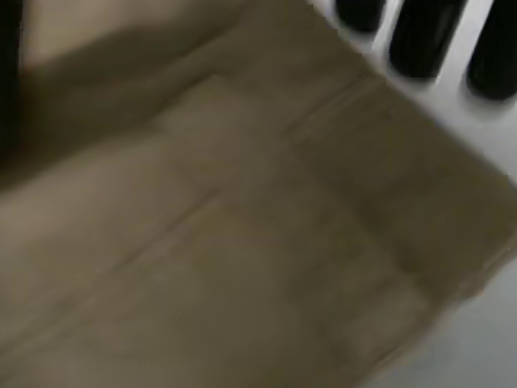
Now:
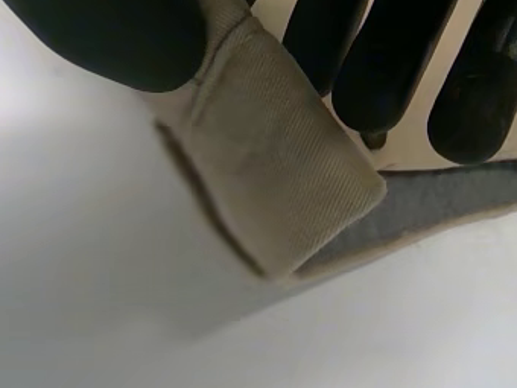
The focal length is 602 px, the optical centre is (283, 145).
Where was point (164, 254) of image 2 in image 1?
out of view
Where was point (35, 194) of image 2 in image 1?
out of view
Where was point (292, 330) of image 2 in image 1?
out of view
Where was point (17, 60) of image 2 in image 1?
out of view
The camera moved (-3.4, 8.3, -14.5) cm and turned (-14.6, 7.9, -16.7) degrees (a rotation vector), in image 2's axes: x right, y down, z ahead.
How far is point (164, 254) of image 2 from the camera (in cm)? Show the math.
In image 1: out of view, so can't triangulate
Estimated depth: about 21.9 cm
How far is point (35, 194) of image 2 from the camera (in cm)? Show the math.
In image 1: out of view, so can't triangulate
Estimated depth: about 20.7 cm
